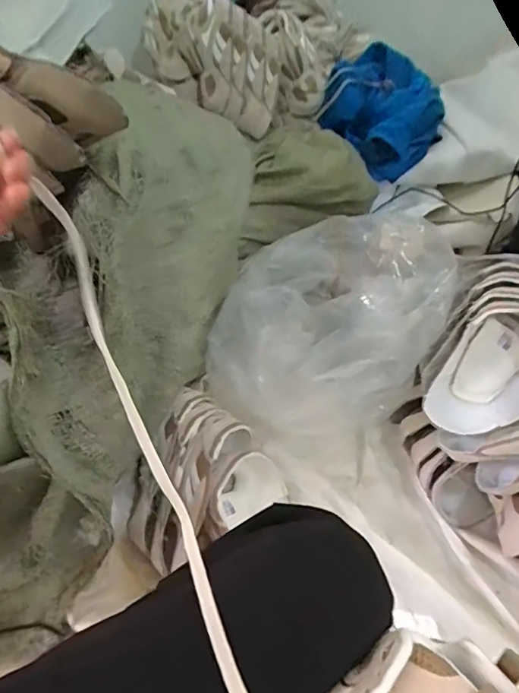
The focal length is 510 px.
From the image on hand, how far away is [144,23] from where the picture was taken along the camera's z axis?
3.762 ft

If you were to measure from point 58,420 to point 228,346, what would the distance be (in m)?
0.334

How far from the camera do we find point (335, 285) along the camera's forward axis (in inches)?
36.25

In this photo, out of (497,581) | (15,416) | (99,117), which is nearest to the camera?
(99,117)

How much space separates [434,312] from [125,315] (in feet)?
1.468

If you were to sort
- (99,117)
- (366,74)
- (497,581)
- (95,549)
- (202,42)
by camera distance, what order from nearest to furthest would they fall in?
(99,117), (95,549), (497,581), (202,42), (366,74)

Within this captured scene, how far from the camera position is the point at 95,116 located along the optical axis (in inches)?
18.56

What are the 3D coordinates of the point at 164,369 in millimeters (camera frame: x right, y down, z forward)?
(-122, 30, 656)

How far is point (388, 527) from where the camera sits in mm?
764

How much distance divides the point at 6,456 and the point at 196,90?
92.9 centimetres

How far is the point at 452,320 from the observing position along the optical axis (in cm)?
77.0

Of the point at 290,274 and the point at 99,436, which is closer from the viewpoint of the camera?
the point at 99,436

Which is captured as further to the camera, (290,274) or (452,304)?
(290,274)

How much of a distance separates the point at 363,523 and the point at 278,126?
93.8cm

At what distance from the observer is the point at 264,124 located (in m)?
1.188

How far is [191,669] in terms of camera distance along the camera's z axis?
1.065 feet

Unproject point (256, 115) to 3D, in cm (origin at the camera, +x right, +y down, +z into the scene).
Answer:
(-0.6, -51.7, 115.1)

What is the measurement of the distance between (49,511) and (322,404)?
376 mm

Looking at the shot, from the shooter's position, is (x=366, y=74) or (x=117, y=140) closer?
(x=117, y=140)

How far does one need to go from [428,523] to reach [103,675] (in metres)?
0.598

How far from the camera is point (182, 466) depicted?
27.42 inches

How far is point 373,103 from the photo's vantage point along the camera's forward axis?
1.247m

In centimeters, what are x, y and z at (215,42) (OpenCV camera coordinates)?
(-9.4, -64.4, 108.8)
